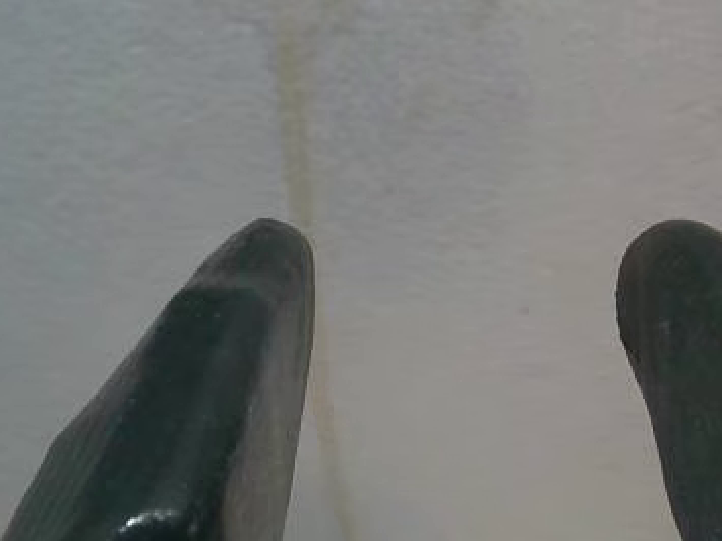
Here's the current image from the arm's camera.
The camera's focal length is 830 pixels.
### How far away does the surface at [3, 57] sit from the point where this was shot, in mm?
247

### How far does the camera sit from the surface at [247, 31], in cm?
24.0

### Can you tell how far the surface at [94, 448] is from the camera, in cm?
6.3

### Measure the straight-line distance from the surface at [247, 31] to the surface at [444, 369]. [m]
0.140

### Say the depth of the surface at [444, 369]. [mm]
304

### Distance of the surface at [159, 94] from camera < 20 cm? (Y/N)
N.

